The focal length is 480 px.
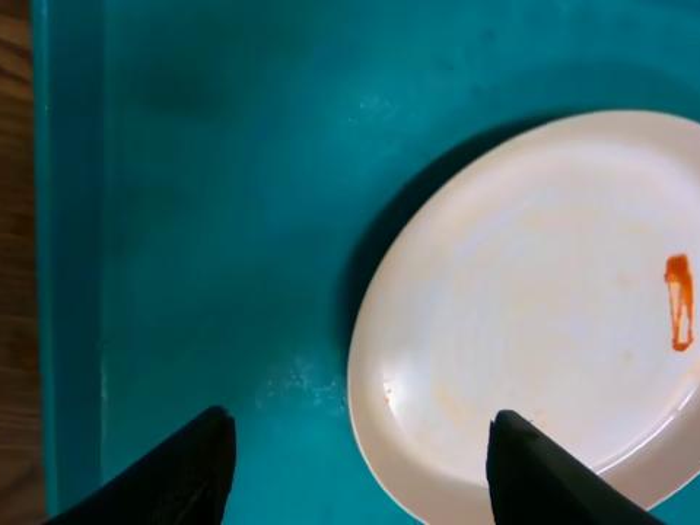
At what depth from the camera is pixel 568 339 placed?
199 millimetres

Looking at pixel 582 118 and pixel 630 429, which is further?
pixel 630 429

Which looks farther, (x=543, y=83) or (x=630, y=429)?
(x=630, y=429)

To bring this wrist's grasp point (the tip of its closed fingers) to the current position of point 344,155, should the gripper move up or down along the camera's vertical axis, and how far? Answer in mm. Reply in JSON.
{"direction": "up", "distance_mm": 72}

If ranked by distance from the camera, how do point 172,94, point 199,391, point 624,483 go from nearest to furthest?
point 172,94
point 199,391
point 624,483

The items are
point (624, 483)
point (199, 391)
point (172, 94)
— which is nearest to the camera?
point (172, 94)

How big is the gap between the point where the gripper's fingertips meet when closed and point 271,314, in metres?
0.091

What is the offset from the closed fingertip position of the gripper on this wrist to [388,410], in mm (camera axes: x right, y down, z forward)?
(15, 27, 100)

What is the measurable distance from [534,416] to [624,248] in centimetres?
8.3

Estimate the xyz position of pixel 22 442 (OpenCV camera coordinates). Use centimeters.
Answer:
(-12.6, 7.0, 18.4)

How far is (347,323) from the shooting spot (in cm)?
18.6

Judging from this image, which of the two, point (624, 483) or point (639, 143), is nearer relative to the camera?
point (639, 143)

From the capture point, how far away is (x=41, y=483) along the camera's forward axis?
19.1 cm

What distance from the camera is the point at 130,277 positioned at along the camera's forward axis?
6.61 inches

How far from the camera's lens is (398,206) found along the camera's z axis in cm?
17.4

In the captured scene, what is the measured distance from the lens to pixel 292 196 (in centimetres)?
16.8

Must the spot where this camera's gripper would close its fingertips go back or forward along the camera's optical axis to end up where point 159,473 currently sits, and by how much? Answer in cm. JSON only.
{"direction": "back", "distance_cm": 2.9}

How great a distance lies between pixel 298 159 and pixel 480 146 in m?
0.066

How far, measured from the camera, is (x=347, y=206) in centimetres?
17.2

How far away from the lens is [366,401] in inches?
7.37

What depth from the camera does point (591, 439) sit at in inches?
8.57

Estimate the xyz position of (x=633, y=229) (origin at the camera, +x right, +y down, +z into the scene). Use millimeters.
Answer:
(114, -13, 187)

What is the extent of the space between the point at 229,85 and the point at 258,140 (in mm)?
19

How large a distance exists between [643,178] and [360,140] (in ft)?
0.365

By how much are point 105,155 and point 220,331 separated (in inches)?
2.85

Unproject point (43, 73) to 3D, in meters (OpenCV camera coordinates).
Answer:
(-0.093, -0.057, 0.144)

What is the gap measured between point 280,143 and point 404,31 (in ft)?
0.182
